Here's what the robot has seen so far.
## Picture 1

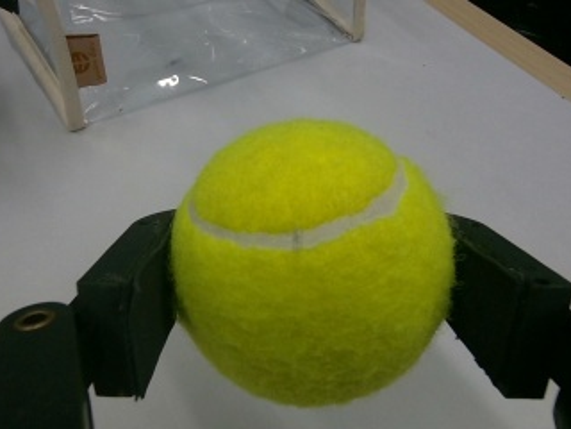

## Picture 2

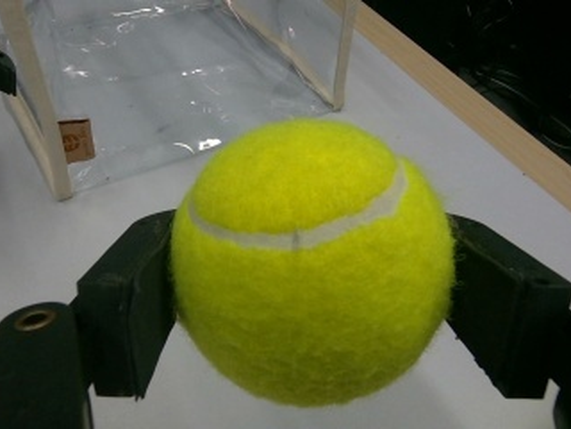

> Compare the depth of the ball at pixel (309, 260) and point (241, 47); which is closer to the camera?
the ball at pixel (309, 260)
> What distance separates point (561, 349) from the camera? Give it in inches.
2.7 in
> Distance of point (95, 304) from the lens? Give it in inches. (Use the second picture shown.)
2.5 in
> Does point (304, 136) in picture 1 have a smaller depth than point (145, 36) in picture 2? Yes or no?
yes
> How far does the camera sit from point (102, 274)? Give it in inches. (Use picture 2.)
2.6 in
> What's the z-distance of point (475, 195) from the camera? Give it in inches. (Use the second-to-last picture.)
10.1 in
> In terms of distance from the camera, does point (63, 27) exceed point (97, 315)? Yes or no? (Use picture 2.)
yes
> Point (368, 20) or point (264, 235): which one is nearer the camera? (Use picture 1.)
point (264, 235)
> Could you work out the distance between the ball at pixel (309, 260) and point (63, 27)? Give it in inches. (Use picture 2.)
16.2 in
